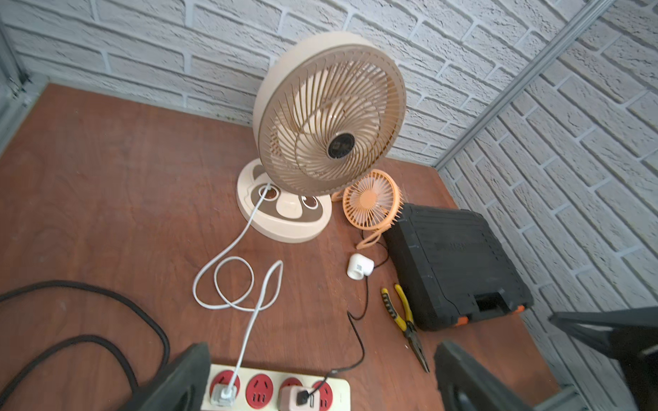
Is the surface at x=439, y=323 set back farther from the camera than the surface at x=216, y=357?
Answer: yes
Depth difference? the surface at x=506, y=365 vs. the surface at x=371, y=307. Give it in cm.
Answer: by 7.2 centimetres
What's the distance between the surface at x=506, y=365 and the surface at x=409, y=32? Give it in cm.
Answer: Around 75.1 centimetres, point to point.
Check if the surface at x=409, y=32 is closer to camera than the surface at x=431, y=282.
Answer: no
is the camera less than 89 centimetres away from the surface at x=555, y=264
Answer: yes
Using depth, how far is the surface at x=371, y=307 from the surface at x=555, y=264? Give it in cm.
Answer: Roughly 54.3 centimetres in a straight line.
